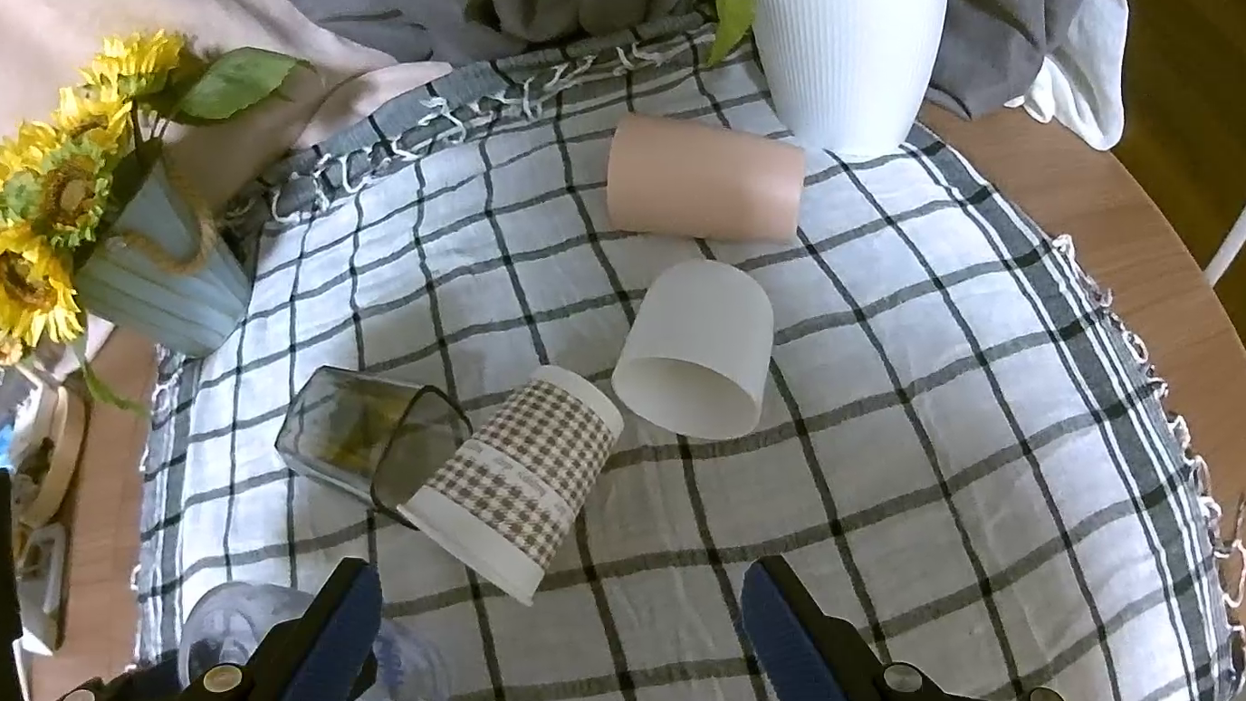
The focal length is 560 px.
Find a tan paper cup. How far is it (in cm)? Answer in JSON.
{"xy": [504, 503], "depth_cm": 21.3}
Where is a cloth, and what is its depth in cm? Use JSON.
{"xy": [967, 465], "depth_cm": 21.3}
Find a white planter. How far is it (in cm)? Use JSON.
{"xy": [847, 33], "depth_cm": 22.5}
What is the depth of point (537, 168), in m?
0.385
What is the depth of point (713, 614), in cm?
22.6
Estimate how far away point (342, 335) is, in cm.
37.0
